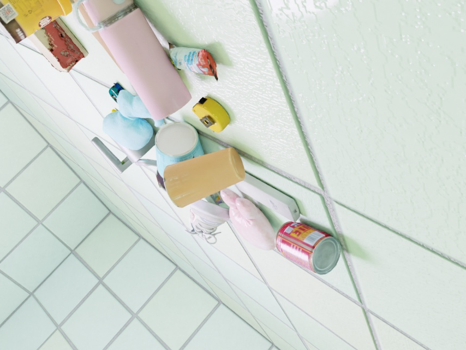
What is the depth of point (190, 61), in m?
0.65
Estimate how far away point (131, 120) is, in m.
1.00
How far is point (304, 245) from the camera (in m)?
0.81
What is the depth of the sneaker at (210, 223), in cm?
114.9
